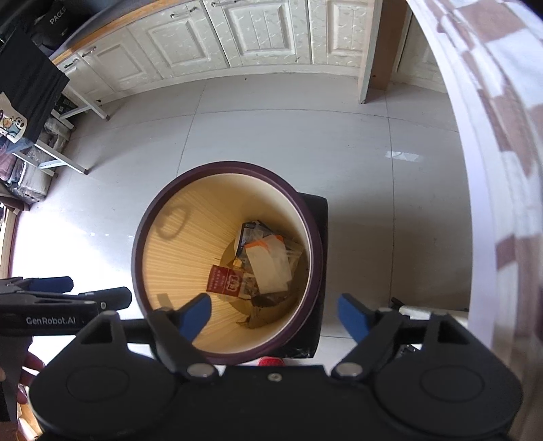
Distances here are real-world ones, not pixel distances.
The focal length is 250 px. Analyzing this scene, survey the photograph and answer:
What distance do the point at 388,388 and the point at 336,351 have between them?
737 millimetres

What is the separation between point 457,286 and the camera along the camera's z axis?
2.189ft

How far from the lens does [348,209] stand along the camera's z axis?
771mm

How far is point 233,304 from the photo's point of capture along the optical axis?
465 millimetres

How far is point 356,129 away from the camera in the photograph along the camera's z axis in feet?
2.687

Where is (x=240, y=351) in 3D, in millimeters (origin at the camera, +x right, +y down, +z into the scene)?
(-41, 130, 260)

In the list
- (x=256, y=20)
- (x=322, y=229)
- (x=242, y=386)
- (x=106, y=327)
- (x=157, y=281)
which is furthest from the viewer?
(x=256, y=20)

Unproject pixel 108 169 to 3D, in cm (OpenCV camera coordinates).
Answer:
(-79.1, -30.9, 96.7)

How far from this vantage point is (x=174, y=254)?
37.2 cm

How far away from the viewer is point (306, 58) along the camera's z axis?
0.810 meters

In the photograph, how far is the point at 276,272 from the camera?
43.0 centimetres

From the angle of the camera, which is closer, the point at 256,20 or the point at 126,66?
the point at 256,20

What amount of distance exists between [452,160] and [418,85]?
363mm

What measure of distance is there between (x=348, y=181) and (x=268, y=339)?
0.647 meters

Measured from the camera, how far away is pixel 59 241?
0.953 metres

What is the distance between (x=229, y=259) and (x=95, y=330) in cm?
46.2

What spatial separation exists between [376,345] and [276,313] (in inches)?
14.12

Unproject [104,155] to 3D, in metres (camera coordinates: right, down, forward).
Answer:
(-0.857, -0.398, 0.993)

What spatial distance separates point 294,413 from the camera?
0.042 m

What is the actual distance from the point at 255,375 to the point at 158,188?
978mm

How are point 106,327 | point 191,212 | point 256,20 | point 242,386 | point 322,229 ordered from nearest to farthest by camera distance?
point 242,386 < point 106,327 < point 191,212 < point 322,229 < point 256,20

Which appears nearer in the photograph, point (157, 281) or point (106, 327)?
point (106, 327)

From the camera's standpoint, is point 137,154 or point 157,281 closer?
point 157,281
